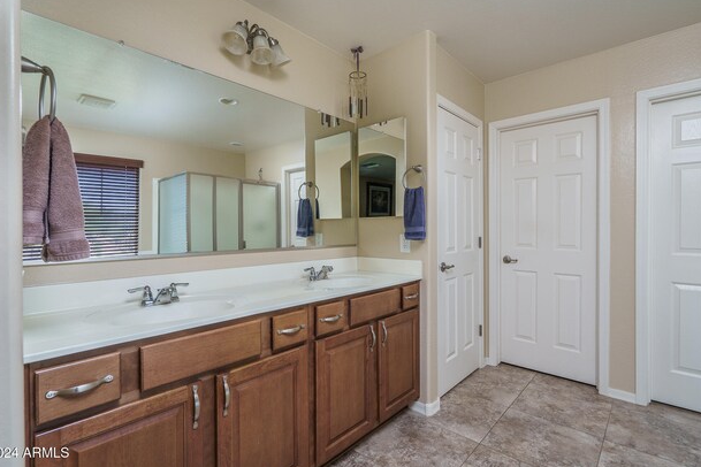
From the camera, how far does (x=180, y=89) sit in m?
1.63

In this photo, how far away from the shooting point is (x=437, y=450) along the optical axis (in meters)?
1.82

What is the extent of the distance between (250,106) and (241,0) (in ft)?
1.78

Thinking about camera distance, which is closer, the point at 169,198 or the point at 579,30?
the point at 169,198

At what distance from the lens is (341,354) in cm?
166

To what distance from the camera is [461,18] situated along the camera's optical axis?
2007mm

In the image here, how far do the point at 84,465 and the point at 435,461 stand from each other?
1.50 meters

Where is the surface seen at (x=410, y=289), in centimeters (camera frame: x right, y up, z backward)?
(37, -34, -208)

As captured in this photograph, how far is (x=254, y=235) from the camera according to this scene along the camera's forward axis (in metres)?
1.94

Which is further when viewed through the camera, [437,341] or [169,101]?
[437,341]

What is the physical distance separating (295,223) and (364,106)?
1.01 m

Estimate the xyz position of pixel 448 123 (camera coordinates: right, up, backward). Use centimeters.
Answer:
(70, 79, -242)

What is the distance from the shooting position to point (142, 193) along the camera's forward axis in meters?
1.53

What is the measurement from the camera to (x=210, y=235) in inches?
68.4

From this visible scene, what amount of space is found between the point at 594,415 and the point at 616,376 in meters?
0.41

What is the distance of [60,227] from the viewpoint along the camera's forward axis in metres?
1.07

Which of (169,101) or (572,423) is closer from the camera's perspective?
(169,101)

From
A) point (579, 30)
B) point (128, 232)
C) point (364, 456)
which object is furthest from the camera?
point (579, 30)

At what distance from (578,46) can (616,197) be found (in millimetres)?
1074

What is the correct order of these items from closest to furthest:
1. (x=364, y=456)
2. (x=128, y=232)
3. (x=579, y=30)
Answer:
(x=128, y=232) < (x=364, y=456) < (x=579, y=30)

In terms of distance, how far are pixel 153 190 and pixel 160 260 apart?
1.06 ft

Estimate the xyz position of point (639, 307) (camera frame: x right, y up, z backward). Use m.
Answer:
(1.93, -0.50, -2.26)

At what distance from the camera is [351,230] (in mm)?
2520
